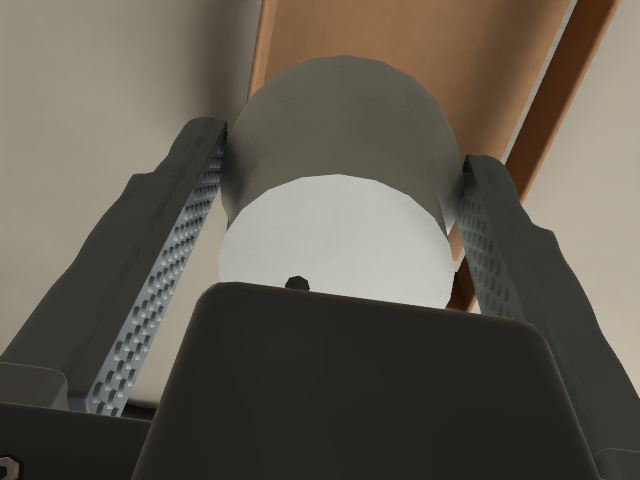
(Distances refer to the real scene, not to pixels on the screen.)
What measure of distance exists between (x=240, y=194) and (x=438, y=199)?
1.83 inches

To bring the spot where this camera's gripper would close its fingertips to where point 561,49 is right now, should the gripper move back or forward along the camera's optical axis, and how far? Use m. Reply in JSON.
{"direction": "forward", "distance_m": 0.082}

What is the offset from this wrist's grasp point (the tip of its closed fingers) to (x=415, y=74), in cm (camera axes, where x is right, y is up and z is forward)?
(3.9, 5.8, 11.2)

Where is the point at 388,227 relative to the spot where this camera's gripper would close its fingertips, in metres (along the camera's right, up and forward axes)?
(0.007, -0.020, -0.048)

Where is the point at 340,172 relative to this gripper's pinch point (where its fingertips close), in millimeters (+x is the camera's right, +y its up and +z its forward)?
(-3, -9, -53)

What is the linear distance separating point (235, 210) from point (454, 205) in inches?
2.41

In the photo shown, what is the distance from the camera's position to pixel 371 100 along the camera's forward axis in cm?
13.9

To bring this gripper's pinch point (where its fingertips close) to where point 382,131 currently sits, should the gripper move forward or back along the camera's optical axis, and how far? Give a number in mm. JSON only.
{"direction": "back", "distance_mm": 31}

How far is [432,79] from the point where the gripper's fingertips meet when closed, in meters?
0.135

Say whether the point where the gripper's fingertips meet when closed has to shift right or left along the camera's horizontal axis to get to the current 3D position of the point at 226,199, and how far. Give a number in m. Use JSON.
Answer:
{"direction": "left", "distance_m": 0.032}

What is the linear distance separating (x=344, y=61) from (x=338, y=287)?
0.199 ft

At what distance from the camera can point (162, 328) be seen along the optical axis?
0.386 m

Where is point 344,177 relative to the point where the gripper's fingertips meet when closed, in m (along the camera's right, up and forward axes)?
(-0.002, -0.010, -0.053)

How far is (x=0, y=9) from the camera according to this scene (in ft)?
0.912

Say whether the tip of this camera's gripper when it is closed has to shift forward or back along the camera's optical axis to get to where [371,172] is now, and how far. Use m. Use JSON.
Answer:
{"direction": "back", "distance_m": 0.051}

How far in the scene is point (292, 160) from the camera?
12.4 centimetres

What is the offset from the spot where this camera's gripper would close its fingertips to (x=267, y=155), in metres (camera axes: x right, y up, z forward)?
(-0.019, -0.002, -0.031)

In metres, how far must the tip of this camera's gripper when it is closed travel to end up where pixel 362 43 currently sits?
0.128

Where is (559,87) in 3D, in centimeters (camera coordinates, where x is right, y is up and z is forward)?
(10.1, 6.4, 24.3)

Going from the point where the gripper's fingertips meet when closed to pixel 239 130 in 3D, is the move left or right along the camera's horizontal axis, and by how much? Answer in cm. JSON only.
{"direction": "left", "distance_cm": 2.8}
